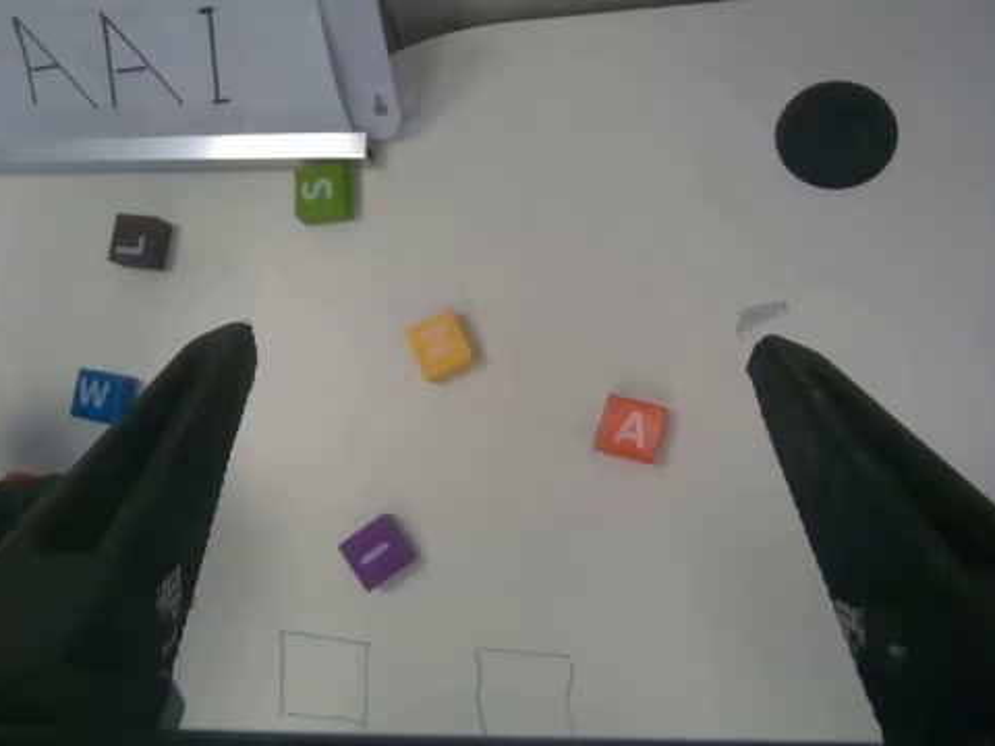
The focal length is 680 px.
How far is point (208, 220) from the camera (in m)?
0.412
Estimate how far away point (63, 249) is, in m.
0.428
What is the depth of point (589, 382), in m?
0.361
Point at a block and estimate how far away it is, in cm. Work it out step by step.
Position in the image: (633, 432)
Edge pixels: (600, 421), (665, 437)
Apparent size = √((665 - 600)² + (437 - 421)²) = 67 px
Actual size ≈ 3.3 cm
Distance from the camera = focal length · actual size / apparent size = 680 · 3.3 / 67 = 33.5 cm
